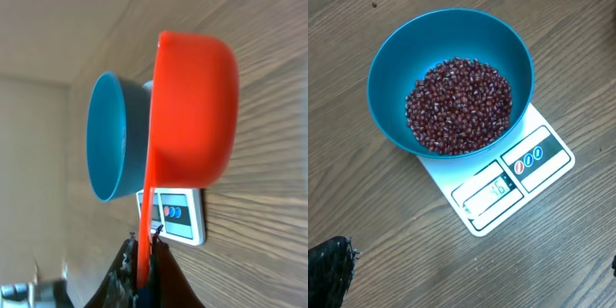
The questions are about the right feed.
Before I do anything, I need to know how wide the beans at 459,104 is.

The beans at 459,104: about 126 mm.

